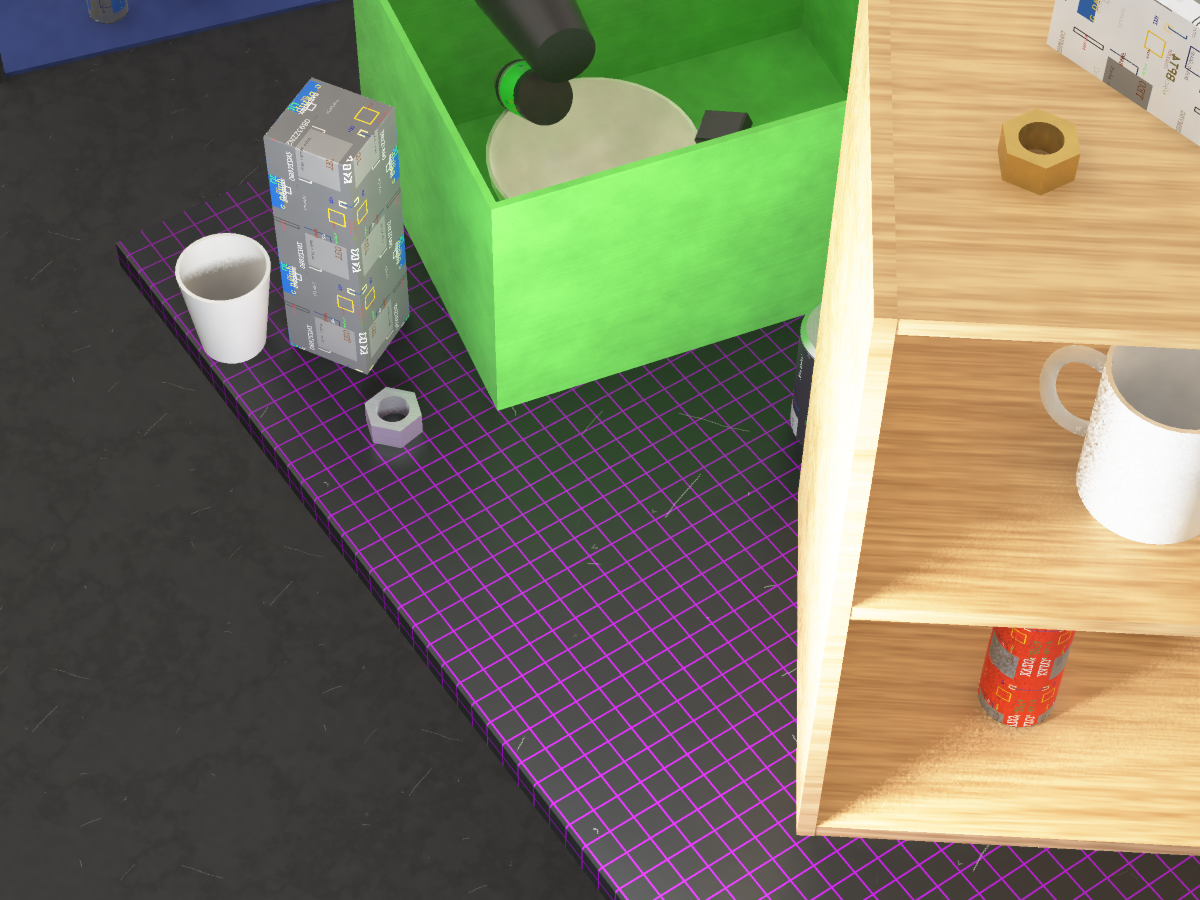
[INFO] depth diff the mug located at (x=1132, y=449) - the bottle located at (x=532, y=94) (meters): -0.46
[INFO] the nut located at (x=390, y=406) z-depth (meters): 1.90
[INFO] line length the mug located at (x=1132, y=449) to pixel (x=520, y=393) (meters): 0.58
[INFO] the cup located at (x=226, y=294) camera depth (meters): 1.94
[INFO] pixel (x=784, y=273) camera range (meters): 1.92
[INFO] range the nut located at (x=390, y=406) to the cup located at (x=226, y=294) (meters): 0.16
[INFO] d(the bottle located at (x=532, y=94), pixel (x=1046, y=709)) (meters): 0.60
